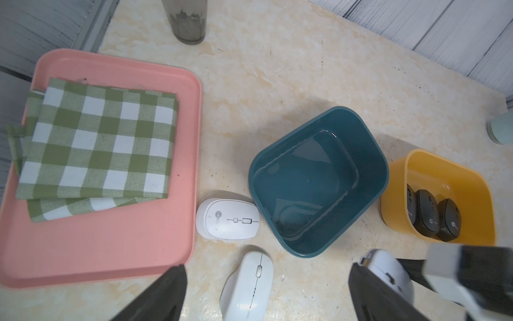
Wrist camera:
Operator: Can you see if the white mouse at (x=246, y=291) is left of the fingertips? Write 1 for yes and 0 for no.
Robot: 1
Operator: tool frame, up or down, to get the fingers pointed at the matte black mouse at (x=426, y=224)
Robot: down
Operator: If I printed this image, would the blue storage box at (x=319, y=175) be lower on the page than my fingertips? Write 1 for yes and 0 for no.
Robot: 0
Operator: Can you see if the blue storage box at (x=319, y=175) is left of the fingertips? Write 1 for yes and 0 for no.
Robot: 0
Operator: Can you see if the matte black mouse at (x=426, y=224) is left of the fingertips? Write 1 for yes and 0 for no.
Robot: 0
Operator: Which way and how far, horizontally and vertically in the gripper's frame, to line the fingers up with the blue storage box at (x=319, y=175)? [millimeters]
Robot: right 115 mm, down 83 mm
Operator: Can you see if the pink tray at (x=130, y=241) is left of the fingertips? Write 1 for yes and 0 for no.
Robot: 1
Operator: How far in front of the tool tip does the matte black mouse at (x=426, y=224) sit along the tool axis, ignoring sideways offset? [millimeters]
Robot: 210 mm
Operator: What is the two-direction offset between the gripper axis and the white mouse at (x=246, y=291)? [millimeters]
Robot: left 20 mm, down 172 mm
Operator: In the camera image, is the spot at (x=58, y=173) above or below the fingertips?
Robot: above
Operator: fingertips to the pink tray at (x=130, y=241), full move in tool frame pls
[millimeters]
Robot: left 181 mm, down 110 mm, forward 117 mm
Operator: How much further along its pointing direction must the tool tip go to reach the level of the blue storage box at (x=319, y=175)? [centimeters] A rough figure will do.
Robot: 24 cm
